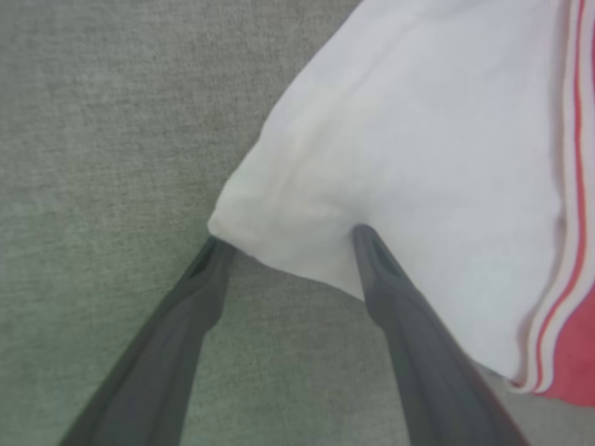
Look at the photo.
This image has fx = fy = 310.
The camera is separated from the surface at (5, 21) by 0.072 metres.
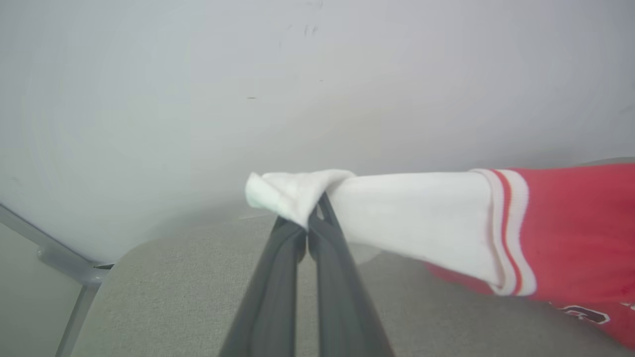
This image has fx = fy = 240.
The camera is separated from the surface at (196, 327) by 0.293 metres.
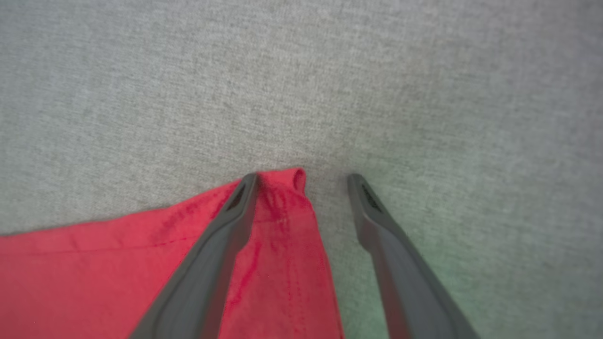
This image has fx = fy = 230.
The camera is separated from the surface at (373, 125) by 0.109 metres.
